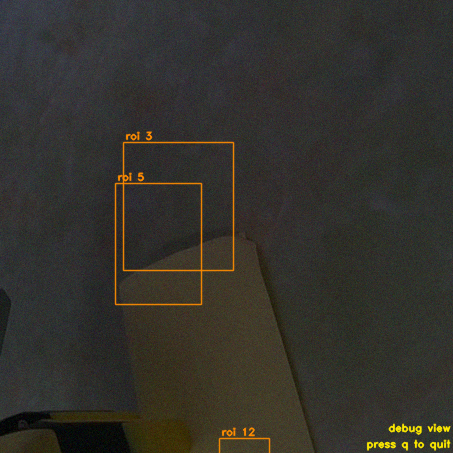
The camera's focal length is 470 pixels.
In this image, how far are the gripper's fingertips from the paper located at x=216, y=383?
14.1 centimeters
